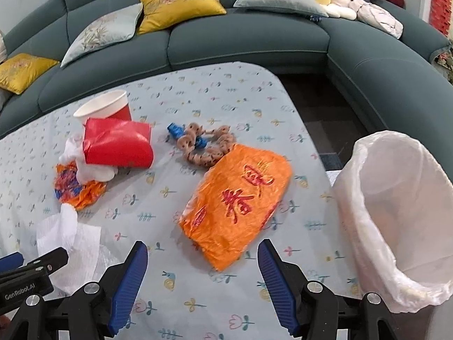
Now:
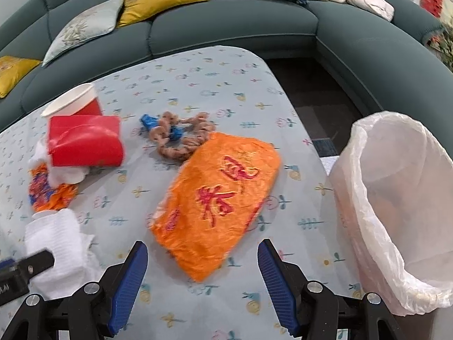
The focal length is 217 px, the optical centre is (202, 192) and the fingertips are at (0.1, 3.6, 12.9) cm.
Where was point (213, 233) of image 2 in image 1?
[235, 228]
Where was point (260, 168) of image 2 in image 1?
[275, 177]
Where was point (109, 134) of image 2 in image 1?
[141, 139]
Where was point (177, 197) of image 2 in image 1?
[204, 198]
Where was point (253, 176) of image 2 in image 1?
[269, 183]
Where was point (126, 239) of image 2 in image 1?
[154, 233]
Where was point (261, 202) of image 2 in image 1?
[275, 205]
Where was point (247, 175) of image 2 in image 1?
[264, 181]
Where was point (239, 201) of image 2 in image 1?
[257, 203]
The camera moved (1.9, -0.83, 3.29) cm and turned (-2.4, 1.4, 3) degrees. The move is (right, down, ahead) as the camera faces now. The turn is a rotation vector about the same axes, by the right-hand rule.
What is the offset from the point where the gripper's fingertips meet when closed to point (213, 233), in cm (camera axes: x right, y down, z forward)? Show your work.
Match in image 1: (235, 228)
Lens distortion: small
Corrected for the turn = (235, 228) rotated by (2.4, -1.4, -3) degrees = (231, 217)
Shift in x = 231 - 213 = 18 px
Pixels from centre = 231 - 202 = 29 px
Depth = (focal length * move right - pixels from centre * move ahead) / shift = (217 * 1.9 - 29 * 3.29) / 18 = (412.3 - 95.41) / 18 = 316.89 / 18 = 17.6 cm
Right of the camera = (x - centre x) * depth / focal length = (213 - 202) * 17.6 / 217 = 0.9 cm
Down from the camera = (y - centre y) * depth / focal length = (233 - 192) * 17.6 / 217 = 3.3 cm
Offset = (right, down, depth) - fingertips = (0.9, 3.3, 17.6) - (0.1, 3.6, 12.9) = (0.8, -0.3, 4.7) cm
Between the fingers? no
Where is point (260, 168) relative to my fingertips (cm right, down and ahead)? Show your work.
Match in image 1: (275, 177)
Lens distortion: small
Corrected for the turn = (275, 177) rotated by (2.4, -1.4, -3) degrees = (268, 164)
Shift in x = 268 - 260 = 8 px, too small to triangulate
Depth ~ 19.3 cm
Right of the camera = (x - centre x) * depth / focal length = (260 - 202) * 19.3 / 217 = 5.2 cm
Down from the camera = (y - centre y) * depth / focal length = (168 - 192) * 19.3 / 217 = -2.1 cm
Offset = (right, down, depth) - fingertips = (5.2, -2.1, 19.3) - (0.1, 3.6, 12.9) = (5.1, -5.7, 6.4) cm
Between the fingers? no
